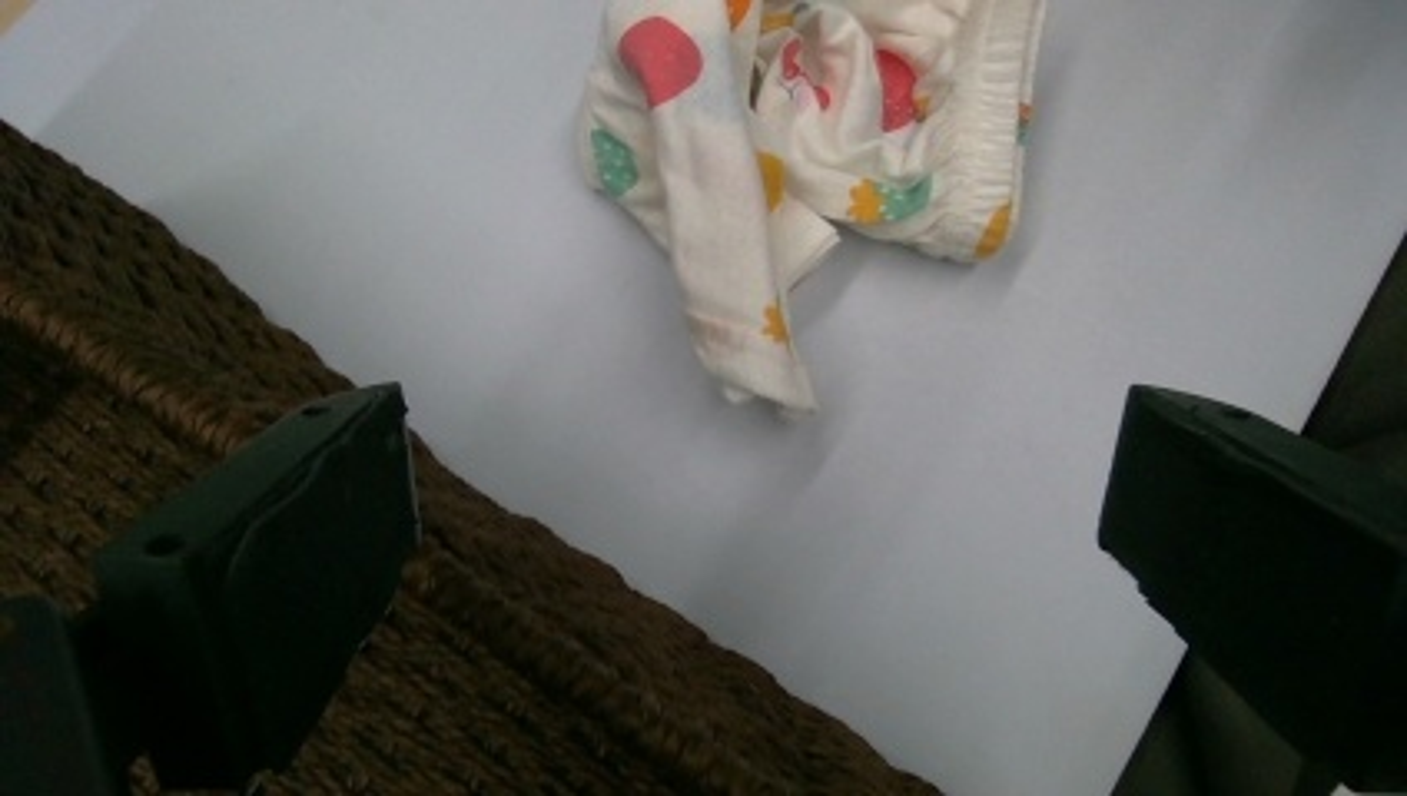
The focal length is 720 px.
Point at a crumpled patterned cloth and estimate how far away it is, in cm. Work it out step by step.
Position in the image: (798, 150)
Opposite edges: (622, 207), (1017, 207)
Size in the image = 1017 - 622 = 395 px
True size ~ 12.2 cm
Depth = focal length * true size / size in the image = 720 * 12.2 / 395 = 22.2 cm
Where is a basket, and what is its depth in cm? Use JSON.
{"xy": [204, 412], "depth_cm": 11.2}
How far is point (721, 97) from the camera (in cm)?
19.5
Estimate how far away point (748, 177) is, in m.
0.194
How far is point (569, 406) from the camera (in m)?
0.231
